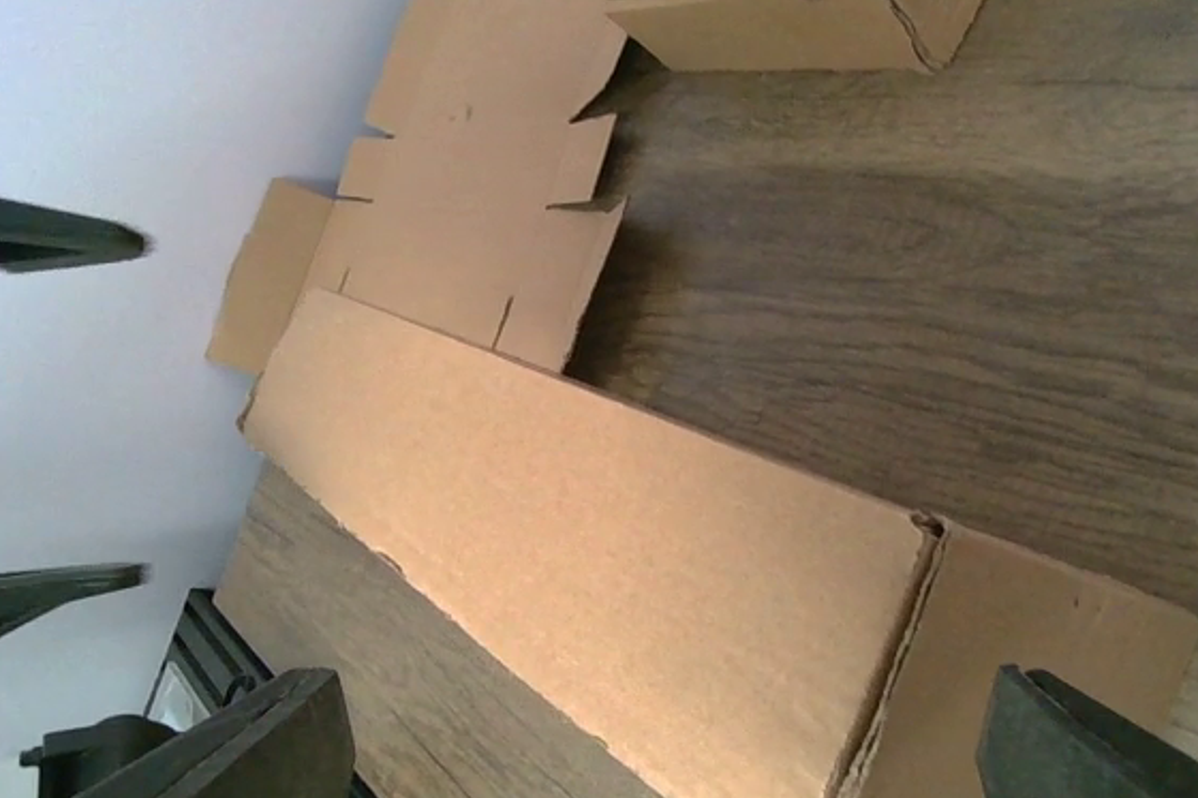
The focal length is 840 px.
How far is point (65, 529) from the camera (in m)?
0.702
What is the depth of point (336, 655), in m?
0.572
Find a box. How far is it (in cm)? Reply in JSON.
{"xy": [781, 642], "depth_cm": 13.7}
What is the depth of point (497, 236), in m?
0.573
